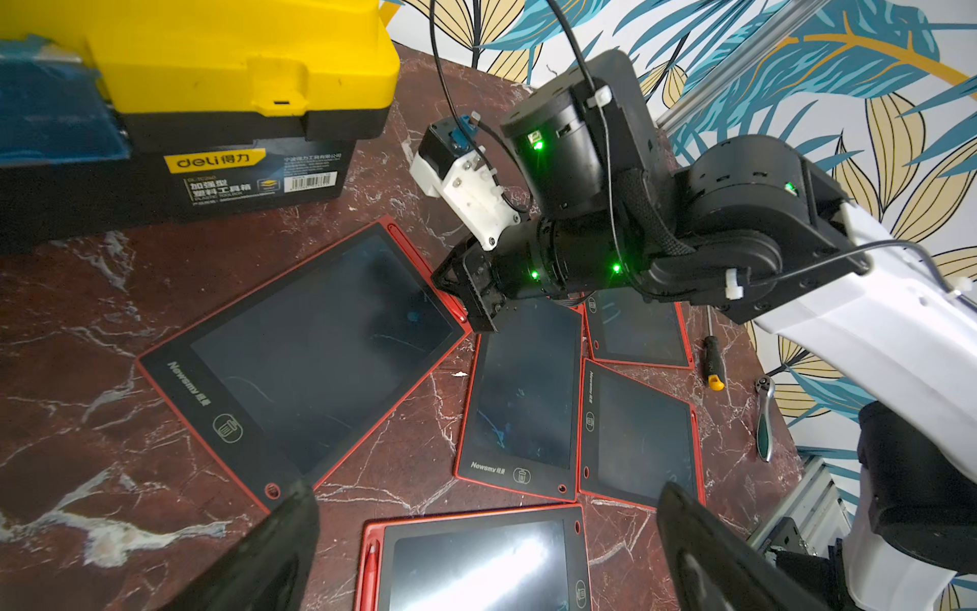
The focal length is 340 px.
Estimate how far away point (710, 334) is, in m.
0.593
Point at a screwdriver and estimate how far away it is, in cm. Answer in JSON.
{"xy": [714, 355], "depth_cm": 55.9}
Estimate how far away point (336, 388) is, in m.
0.281
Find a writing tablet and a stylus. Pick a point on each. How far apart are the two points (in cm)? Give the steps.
Writing tablet: pixel (290, 372), depth ≈ 26.8 cm
Stylus: pixel (371, 561), depth ≈ 25.6 cm
Difference in the image plane ≈ 14.7 cm
Depth difference = 26.8 - 25.6 = 1.2 cm
Distance = √(difference in the image plane² + depth difference²) = √(14.7² + 1.2²) = 14.7 cm
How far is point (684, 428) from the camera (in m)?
0.487
